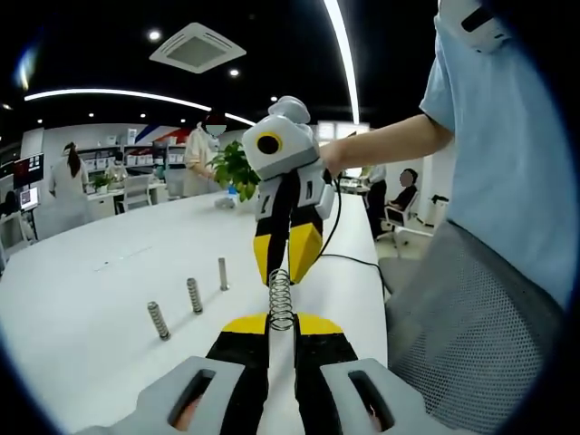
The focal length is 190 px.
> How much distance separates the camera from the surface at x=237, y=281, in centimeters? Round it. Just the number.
34
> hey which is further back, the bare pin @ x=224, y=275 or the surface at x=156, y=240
surface at x=156, y=240
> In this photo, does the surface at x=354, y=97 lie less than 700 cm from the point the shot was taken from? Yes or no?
yes
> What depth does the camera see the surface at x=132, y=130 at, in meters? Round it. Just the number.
3.71
